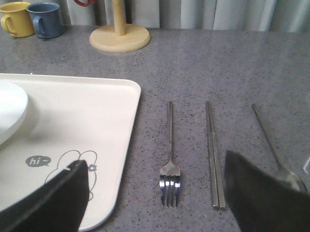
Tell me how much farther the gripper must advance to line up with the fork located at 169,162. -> Around 15.8 cm forward.
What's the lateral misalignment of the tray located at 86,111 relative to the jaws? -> Approximately 11.1 cm left.
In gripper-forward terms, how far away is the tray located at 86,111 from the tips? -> 25.8 cm from the fingertips.
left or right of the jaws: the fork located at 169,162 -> The answer is right.
